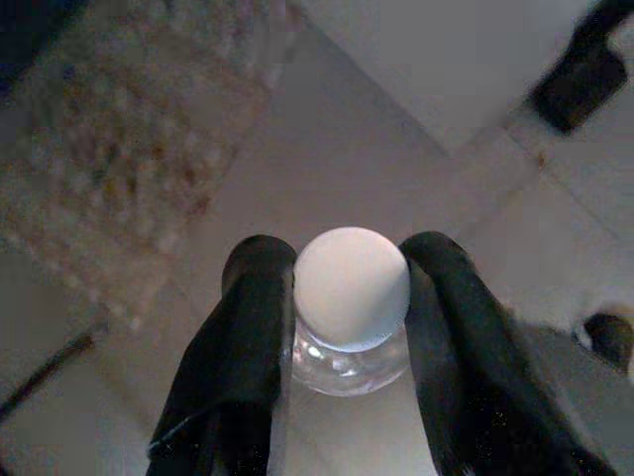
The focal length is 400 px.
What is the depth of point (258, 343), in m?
0.061
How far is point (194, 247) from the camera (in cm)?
70.6
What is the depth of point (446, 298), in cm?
7.1
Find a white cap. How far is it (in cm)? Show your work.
Position in the image: (351, 272)
Edges: (352, 227), (352, 351)
Apparent span = 351 − 227 = 124 px
Actual span ≈ 2.7 cm
Distance from the camera = focal length × actual span ÷ apparent span = 400 × 2.7 ÷ 124 = 8.7 cm
